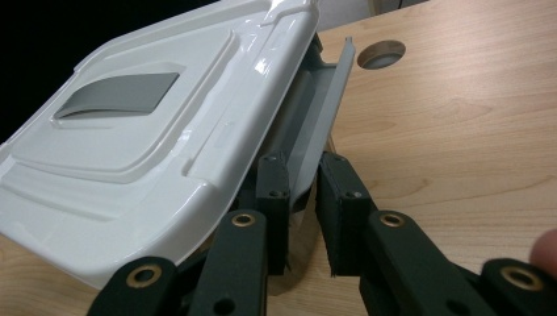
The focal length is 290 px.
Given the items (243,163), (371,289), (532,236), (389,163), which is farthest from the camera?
(389,163)

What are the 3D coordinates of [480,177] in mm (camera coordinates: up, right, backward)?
(-13, 131, -184)

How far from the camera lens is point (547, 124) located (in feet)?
0.613

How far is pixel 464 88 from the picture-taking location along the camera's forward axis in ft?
0.760

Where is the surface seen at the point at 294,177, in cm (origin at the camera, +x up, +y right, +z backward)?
(-0.7, 0.6, -10.6)

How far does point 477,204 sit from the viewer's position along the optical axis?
0.174 metres

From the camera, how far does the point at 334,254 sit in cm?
8.0

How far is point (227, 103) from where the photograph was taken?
0.121 metres

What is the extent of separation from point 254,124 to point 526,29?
28.1cm

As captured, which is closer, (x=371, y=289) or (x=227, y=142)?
(x=371, y=289)

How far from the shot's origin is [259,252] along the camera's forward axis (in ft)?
0.200

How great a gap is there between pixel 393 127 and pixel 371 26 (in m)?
0.173

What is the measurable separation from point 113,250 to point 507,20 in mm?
348

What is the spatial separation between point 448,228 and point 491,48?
177 millimetres

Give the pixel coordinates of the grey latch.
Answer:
[313, 124]

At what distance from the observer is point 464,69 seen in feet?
0.802

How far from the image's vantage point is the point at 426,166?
20.4 centimetres

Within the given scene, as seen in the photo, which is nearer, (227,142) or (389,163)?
(227,142)
